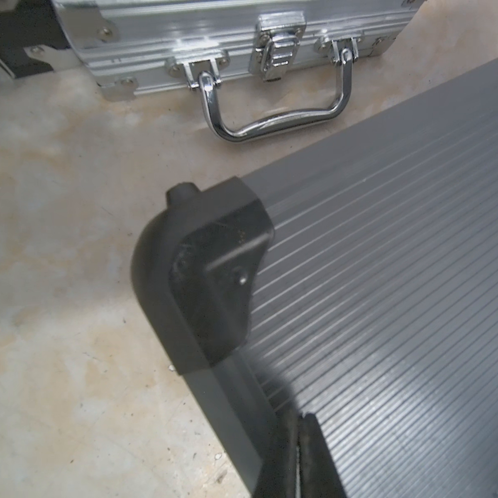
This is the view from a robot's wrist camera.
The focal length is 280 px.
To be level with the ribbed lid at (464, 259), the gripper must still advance 4.4 cm.
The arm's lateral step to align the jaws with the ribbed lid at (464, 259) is 7.8 cm right.
